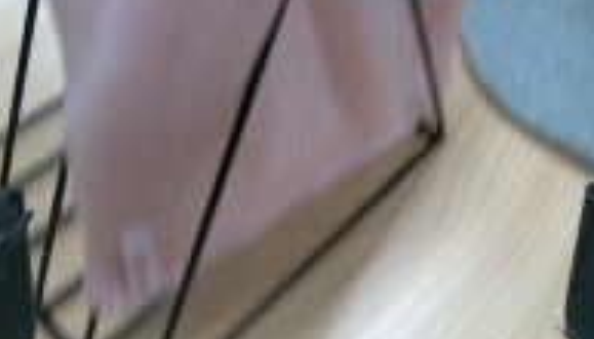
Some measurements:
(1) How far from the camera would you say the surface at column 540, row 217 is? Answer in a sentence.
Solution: The surface at column 540, row 217 appears at a camera distance of 30.0 cm.
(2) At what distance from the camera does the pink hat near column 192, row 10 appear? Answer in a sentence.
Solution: The pink hat near column 192, row 10 appears at a camera distance of 16.6 cm.
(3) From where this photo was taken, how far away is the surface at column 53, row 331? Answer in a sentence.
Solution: The distance between the lens and the surface at column 53, row 331 is 24.9 cm.
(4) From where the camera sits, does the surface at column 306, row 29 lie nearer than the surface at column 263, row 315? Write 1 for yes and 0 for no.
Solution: 1
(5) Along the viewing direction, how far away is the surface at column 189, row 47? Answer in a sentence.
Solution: The z-distance from the camera to the surface at column 189, row 47 is 17.0 cm.
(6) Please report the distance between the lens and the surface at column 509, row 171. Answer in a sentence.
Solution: The surface at column 509, row 171 is at a depth of 31.7 cm.
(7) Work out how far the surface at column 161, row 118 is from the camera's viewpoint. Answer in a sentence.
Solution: The camera depth at the surface at column 161, row 118 is 17.8 cm.
